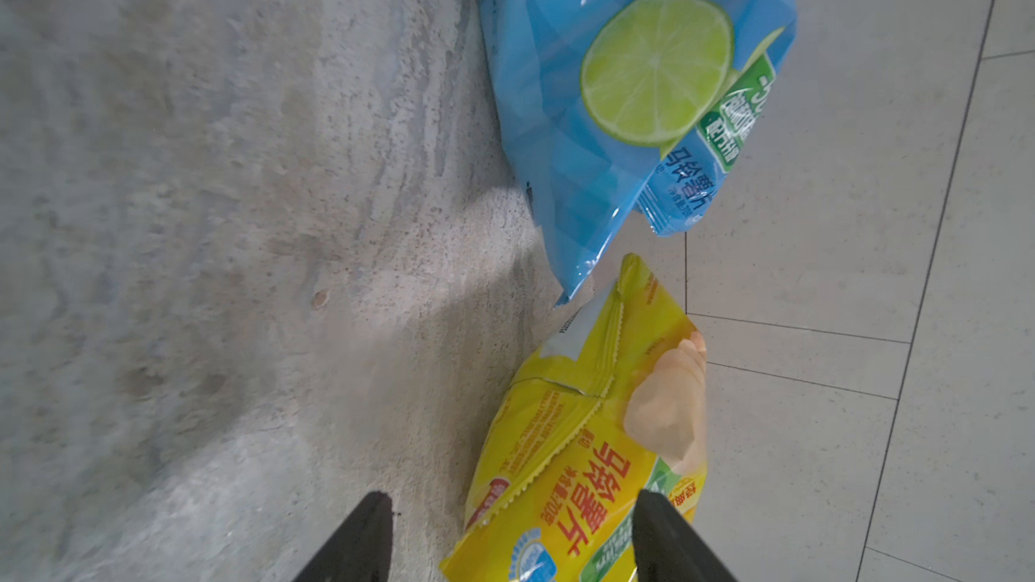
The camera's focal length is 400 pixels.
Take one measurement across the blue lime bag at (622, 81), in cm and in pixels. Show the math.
Real size ≈ 10.9 cm
Edge pixels: (496, 103), (785, 54)
Size in the image = √((785 - 496)² + (103 - 54)²) = 293 px
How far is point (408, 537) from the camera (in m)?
0.157
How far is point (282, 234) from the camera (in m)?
0.110
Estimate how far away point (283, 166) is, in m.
0.109
